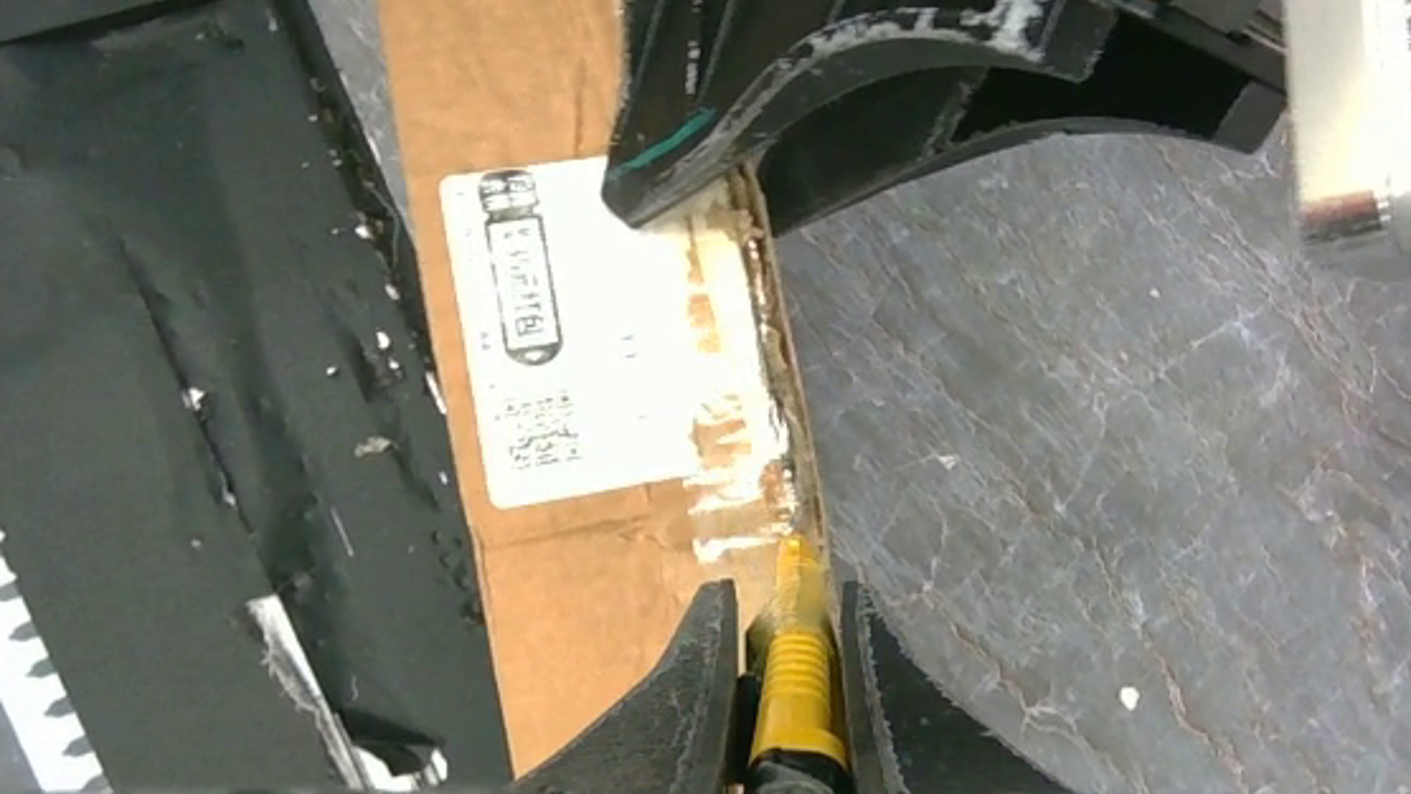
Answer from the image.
(1) Given a 30 millimeters finger opening, is the small white shipping label near (572, 300) too wide?
Solution: Yes.
(2) Measured from the camera's view, what's the offset of the small white shipping label near (572, 300) from the box near (617, 361) in left/right, up/down and forward/back?
Solution: 10 millimeters to the left / 13 millimeters up / 0 millimeters forward.
